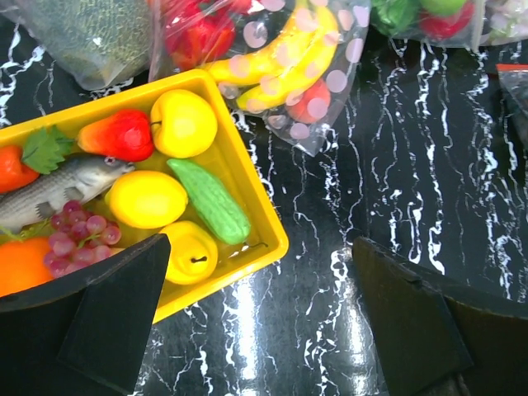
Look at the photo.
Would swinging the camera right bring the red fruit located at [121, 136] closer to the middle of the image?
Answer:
no
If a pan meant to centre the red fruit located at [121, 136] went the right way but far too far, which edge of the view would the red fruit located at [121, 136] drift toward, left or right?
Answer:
right
